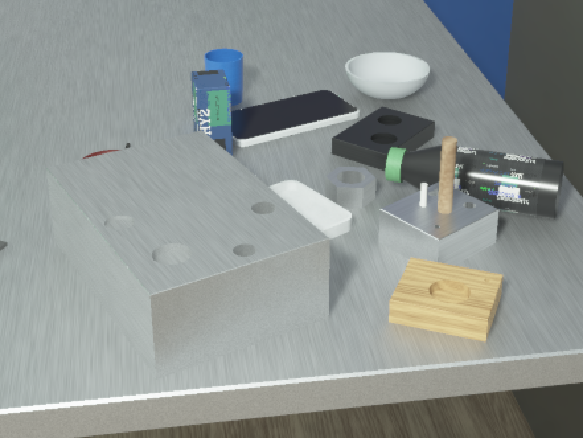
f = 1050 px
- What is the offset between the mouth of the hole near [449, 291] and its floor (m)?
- 0.01 meters.
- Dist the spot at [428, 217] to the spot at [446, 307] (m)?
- 0.11 meters.
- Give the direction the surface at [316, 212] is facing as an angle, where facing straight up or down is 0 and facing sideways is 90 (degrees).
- 2 deg.
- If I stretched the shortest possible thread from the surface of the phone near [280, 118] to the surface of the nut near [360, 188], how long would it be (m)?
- 0.11 meters.
